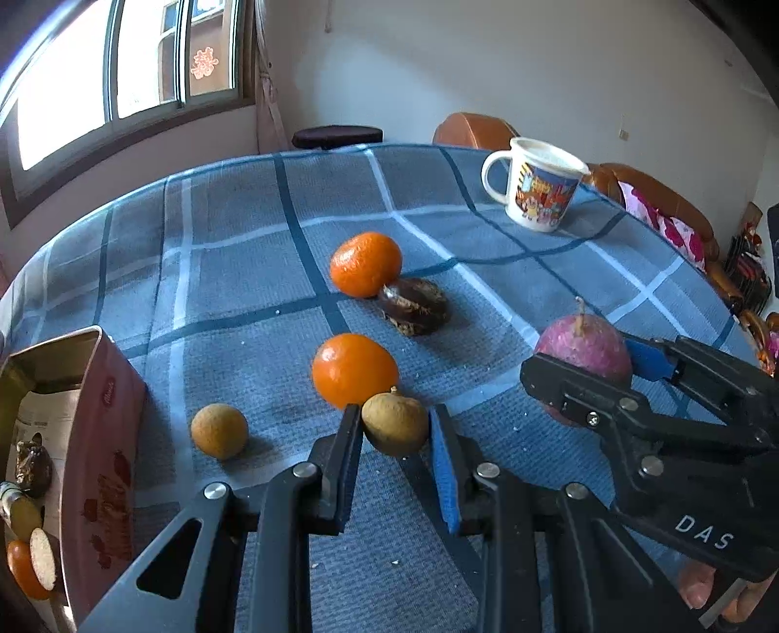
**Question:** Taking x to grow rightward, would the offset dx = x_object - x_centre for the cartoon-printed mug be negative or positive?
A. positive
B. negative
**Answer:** A

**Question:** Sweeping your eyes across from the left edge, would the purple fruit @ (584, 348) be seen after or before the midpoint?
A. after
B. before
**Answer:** A

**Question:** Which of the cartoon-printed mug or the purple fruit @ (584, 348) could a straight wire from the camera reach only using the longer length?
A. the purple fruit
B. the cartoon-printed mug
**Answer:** B

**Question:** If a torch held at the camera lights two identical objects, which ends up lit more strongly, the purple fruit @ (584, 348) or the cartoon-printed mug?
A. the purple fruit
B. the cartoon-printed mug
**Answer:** A

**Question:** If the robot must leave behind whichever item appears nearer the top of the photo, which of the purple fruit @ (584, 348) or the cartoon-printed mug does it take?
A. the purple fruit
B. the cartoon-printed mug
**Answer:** A

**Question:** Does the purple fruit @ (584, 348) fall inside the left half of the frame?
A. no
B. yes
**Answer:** A

